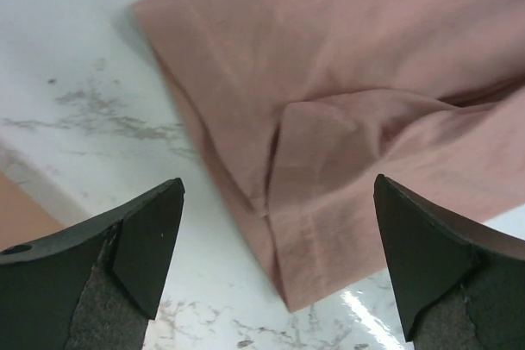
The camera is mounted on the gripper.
Question: What's the camera's distance to the cloth near (328, 63)?
A) 185mm
B) 1669mm
C) 385mm
D) 802mm
Answer: A

Question: I need to line up with the cloth near (328, 63). How far sideways?
A) left 28mm
B) right 28mm
Answer: B

